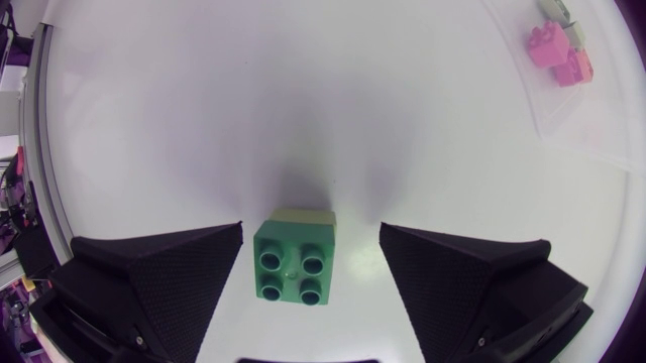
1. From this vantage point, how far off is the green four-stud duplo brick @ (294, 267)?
About 84 millimeters from the camera.
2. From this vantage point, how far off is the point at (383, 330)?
About 136 millimeters from the camera.
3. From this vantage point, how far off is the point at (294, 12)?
About 110 millimeters from the camera.
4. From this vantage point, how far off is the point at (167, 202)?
About 130 millimeters from the camera.
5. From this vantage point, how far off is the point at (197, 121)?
About 122 millimeters from the camera.
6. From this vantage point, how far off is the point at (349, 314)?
About 135 millimeters from the camera.
